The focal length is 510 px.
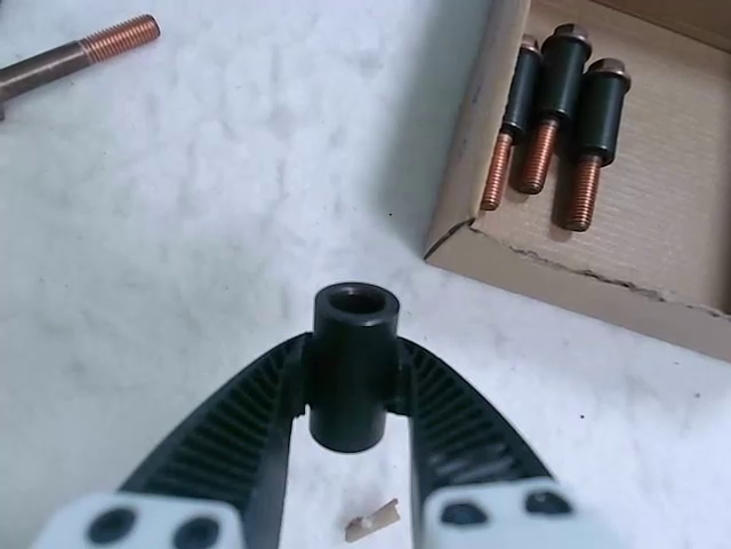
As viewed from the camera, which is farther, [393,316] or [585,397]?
[585,397]

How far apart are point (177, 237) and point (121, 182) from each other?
30 mm

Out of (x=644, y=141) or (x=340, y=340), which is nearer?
(x=340, y=340)

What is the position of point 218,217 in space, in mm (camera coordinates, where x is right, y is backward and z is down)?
(-59, -193, -21)

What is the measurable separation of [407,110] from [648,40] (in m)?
0.127

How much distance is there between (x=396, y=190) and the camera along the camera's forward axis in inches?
8.14

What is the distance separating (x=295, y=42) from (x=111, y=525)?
19.7cm

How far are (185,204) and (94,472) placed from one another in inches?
3.77

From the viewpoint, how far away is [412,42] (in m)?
0.226

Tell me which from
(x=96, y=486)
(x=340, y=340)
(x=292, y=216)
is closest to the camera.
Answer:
(x=340, y=340)

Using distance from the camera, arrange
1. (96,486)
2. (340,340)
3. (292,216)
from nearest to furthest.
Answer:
(340,340)
(96,486)
(292,216)

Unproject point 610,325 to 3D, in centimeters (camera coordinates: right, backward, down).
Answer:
(9.4, -20.7, 2.0)

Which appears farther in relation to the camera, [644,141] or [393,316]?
[644,141]

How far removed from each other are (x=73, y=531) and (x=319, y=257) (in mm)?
135

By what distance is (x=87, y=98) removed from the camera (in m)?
0.197

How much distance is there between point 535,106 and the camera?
212 mm

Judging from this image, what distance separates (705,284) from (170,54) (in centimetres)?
23.9

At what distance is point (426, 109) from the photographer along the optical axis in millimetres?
218

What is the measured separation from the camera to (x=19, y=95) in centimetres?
19.4

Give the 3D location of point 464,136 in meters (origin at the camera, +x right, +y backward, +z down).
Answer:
(0.033, -0.194, -0.052)

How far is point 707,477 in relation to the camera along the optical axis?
198mm

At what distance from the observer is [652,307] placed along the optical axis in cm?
17.4

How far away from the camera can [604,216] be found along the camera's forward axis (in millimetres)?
218
